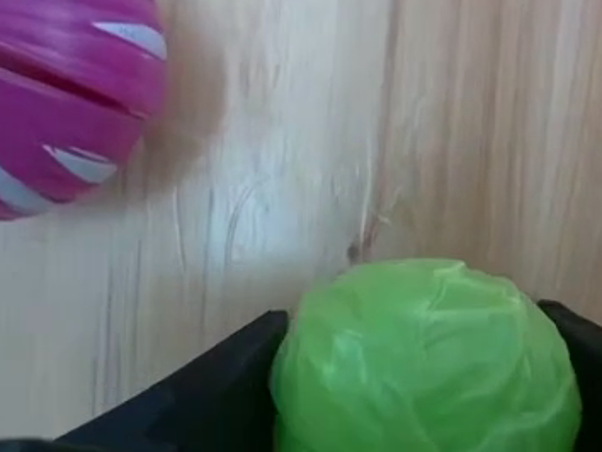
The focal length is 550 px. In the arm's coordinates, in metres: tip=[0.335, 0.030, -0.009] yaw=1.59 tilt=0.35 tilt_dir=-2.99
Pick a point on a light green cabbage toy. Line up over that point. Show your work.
Light green cabbage toy: pixel (424, 393)
Where the gripper would land: (408, 332)
Offset right in the picture ≈ 0.001 m
Offset up in the picture ≈ -0.001 m
Picture right, in the arm's axes = (cos(yaw), sin(yaw)) = (cos(1.59), sin(1.59)) = (-0.019, 1.000)
Picture up, in the arm's axes = (-sin(yaw), cos(yaw)) = (-1.000, -0.019)
Move = offset right · picture right + offset up · picture up = 0.001 · (-0.019, 1.000) + (-0.001) · (-1.000, -0.019) = (0.001, 0.001) m
Target = tip + move = (0.335, 0.030) + (0.001, 0.001) = (0.336, 0.031) m
Distance to move = √(0.001² + 0.001²) = 0.001 m
Already lined up (within 0.02 m)? 0.001 < 0.02, so yes
